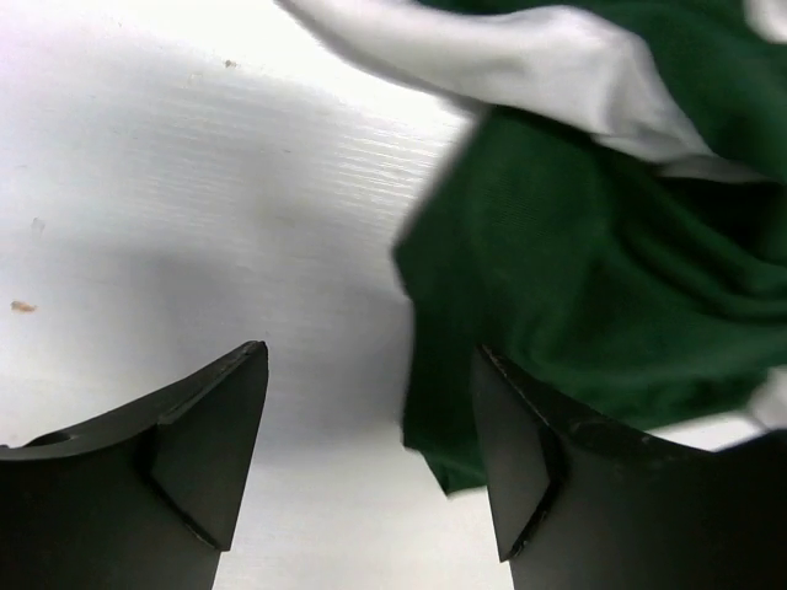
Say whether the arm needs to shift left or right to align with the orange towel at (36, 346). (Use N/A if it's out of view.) N/A
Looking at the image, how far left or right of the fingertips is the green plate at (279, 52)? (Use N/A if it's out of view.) N/A
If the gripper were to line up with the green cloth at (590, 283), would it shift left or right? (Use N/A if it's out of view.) Right.
